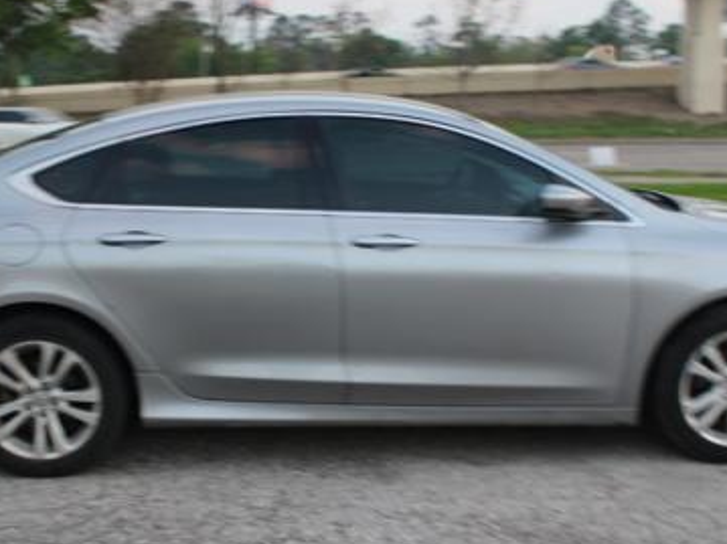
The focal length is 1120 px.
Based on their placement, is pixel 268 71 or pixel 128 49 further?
pixel 268 71

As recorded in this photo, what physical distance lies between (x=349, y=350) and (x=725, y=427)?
1728 mm

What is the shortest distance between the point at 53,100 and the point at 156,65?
4265mm

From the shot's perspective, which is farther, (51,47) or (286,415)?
(51,47)

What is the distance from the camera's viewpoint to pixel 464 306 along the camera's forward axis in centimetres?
489

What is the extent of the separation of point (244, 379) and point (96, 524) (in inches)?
37.4

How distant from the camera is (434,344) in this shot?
16.1ft

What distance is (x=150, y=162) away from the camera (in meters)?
4.96

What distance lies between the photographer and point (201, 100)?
5.20 meters

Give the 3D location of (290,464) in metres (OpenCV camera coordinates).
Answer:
(-0.33, 0.86, 4.98)

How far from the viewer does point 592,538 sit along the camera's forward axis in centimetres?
424

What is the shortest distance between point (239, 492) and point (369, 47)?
57.9 meters

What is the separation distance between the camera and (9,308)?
470 centimetres

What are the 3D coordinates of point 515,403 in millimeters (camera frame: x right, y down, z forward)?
(671, 584, 5006)

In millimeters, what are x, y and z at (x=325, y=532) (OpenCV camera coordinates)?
(-145, 985, 4207)

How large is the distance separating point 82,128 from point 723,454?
3.26m

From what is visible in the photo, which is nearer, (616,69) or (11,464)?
(11,464)

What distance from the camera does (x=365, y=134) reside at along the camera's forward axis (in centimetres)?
507

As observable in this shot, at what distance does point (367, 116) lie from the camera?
509 cm

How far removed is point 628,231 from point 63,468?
8.80 feet

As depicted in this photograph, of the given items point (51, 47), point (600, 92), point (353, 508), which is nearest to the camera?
point (353, 508)

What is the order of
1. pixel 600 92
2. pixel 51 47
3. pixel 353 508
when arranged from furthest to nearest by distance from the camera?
pixel 600 92 → pixel 51 47 → pixel 353 508

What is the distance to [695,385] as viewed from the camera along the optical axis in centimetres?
509
